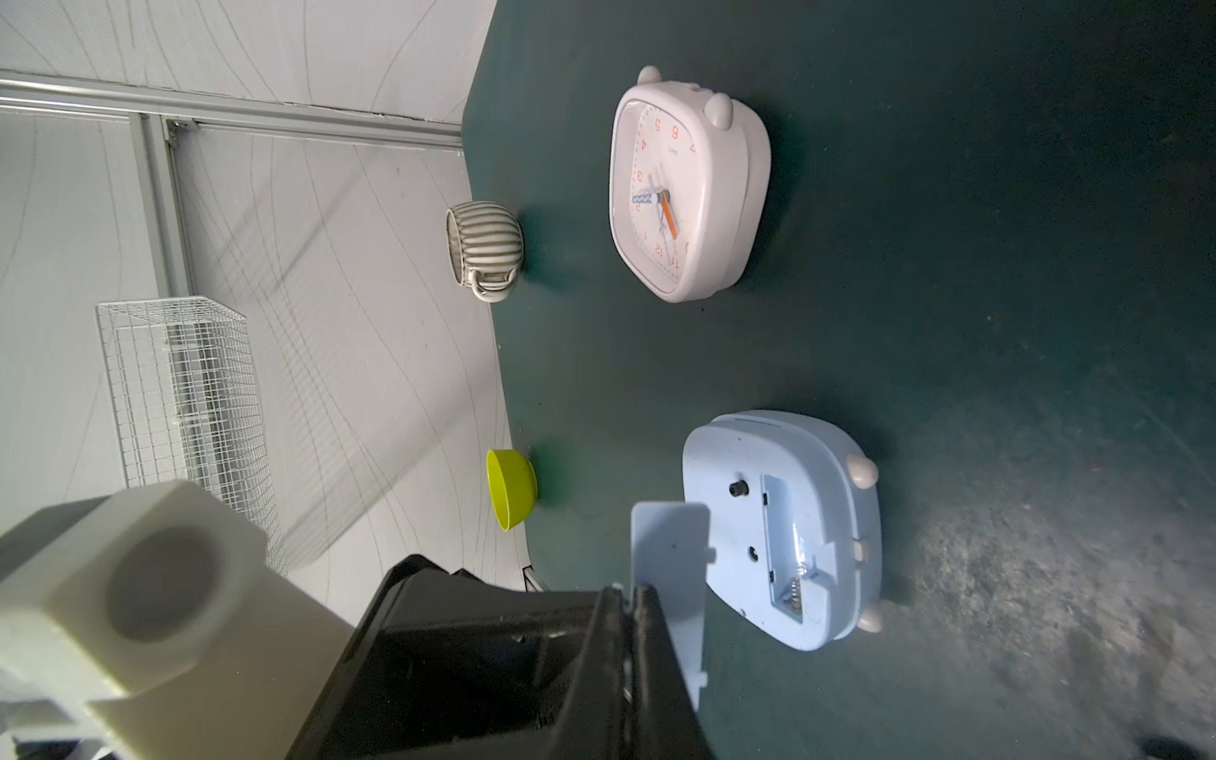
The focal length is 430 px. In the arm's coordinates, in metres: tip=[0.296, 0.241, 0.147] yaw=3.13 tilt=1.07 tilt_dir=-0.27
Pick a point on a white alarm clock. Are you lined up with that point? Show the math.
White alarm clock: pixel (690, 140)
Spot straight below the gripper: (936, 475)
Gap right in the picture ≈ -0.091 m
Gap up in the picture ≈ 0.120 m
Picture right, in the arm's axes = (cos(yaw), sin(yaw)) = (cos(3.13), sin(3.13)) = (-1.000, 0.012)
Picture up, in the arm's axes = (-sin(yaw), cos(yaw)) = (-0.012, -1.000)
Move = gap right × picture right + gap up × picture up = -0.091 × (-1.000, 0.012) + 0.120 × (-0.012, -1.000) = (0.090, -0.121) m
New position = tip + move = (0.296, 0.241) + (0.090, -0.121) = (0.386, 0.120) m
Distance to move = √(0.090² + (-0.121)²) = 0.151 m
Lined up (within 0.02 m)? 0.151 ≥ 0.02, so no
